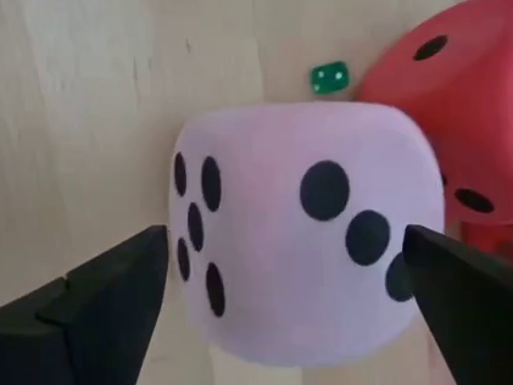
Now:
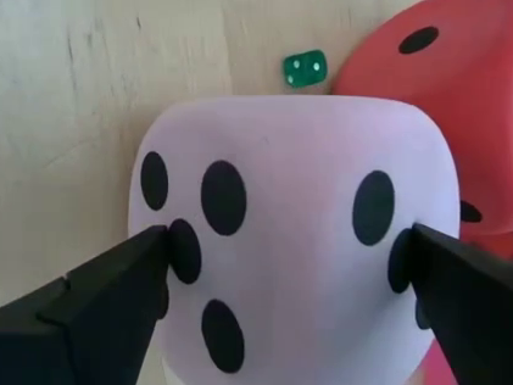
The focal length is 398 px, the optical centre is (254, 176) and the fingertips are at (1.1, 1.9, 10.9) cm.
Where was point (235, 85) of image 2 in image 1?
[267, 94]
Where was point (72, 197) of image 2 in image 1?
[133, 185]
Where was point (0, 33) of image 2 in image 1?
[87, 61]
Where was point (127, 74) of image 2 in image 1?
[178, 88]
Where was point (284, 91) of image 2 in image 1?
[309, 98]
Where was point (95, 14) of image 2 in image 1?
[155, 42]
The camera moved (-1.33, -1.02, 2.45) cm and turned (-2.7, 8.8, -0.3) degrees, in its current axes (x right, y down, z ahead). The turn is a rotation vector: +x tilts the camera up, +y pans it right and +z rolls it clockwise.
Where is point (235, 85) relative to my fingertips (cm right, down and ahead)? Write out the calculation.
Same point in image 1: (267, 94)
Lens distortion: small
With the camera's turn undone = (267, 94) rotated by (2.7, -8.8, 0.3) degrees = (206, 73)
Shift in x = 206 - 235 = -29 px
Pixels from centre = 206 - 254 = -48 px
Depth = (focal length · move right - pixels from centre · move ahead) / shift = (398 · (-1.33) - (-48) · 2.45) / (-29) = (-529.34 - (-117.6)) / (-29) = -411.74 / (-29) = 14.2 cm
Right of the camera = (x - centre x) · depth / focal length = (235 - 254) · 14.2 / 398 = -0.7 cm
Down from the camera = (y - centre y) · depth / focal length = (85 - 176) · 14.2 / 398 = -3.2 cm
From the fingertips = (right, down, depth) - fingertips = (-0.7, -3.2, 14.2) - (1.1, 1.9, 10.9) = (-1.8, -5.1, 3.3) cm
Between the fingers? no
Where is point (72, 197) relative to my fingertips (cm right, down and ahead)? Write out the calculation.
Same point in image 1: (133, 185)
Lens distortion: small
With the camera's turn undone = (133, 185) rotated by (2.7, -8.8, 0.3) degrees = (62, 165)
Shift in y = 165 - 197 = -32 px
Pixels from centre = 165 - 176 = -11 px
Depth = (focal length · move down - pixels from centre · move ahead) / shift = (398 · (-1.02) - (-11) · 2.45) / (-32) = (-405.96 - (-26.95)) / (-32) = -379.01 / (-32) = 11.8 cm
Right of the camera = (x - centre x) · depth / focal length = (72 - 254) · 11.8 / 398 = -5.4 cm
Down from the camera = (y - centre y) · depth / focal length = (197 - 176) · 11.8 / 398 = 0.6 cm
From the fingertips = (right, down, depth) - fingertips = (-5.4, 0.6, 11.8) - (1.1, 1.9, 10.9) = (-6.5, -1.3, 0.9) cm
Between the fingers? no
